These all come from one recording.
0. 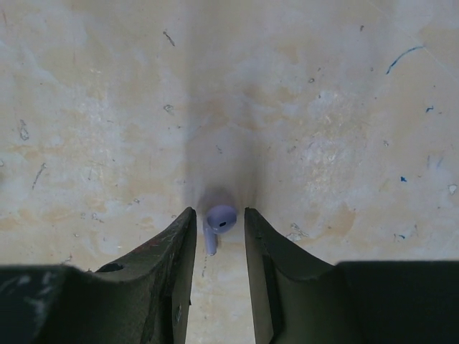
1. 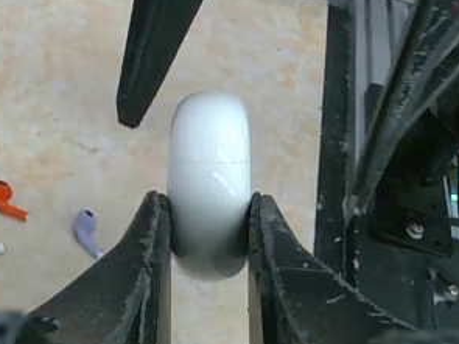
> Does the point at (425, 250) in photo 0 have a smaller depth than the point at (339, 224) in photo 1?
Yes
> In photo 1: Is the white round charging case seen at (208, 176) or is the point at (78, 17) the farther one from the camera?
The point at (78, 17)
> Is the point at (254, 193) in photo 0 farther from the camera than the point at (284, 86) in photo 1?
No
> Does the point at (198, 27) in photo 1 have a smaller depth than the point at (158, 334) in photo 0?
No
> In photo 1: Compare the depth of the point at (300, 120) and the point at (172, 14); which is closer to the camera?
The point at (172, 14)
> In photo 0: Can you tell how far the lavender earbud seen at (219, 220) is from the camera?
0.146 metres
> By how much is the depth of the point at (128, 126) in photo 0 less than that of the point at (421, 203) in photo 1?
0.374 metres
